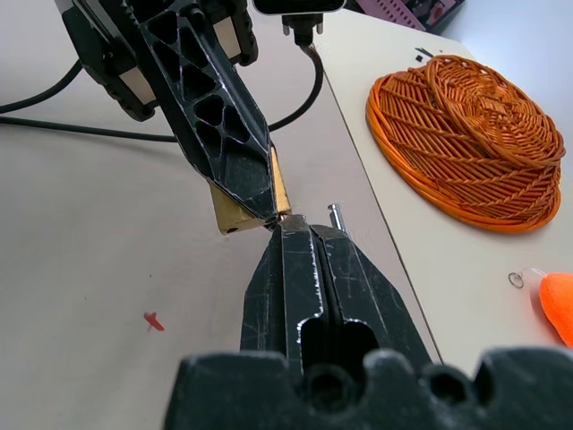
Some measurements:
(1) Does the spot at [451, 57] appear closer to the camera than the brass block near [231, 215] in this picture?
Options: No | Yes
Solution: No
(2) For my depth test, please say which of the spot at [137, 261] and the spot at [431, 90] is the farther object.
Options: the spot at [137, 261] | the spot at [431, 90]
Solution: the spot at [431, 90]
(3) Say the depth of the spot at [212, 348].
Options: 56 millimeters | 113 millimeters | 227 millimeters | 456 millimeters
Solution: 227 millimeters
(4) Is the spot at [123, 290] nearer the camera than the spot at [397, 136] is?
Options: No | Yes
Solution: Yes
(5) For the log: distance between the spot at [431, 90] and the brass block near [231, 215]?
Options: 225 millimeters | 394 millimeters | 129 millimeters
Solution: 394 millimeters
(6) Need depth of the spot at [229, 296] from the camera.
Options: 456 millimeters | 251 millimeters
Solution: 251 millimeters
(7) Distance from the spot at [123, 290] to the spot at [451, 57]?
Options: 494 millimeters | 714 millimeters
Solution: 494 millimeters
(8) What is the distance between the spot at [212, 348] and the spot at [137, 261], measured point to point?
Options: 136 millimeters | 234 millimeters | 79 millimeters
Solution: 79 millimeters
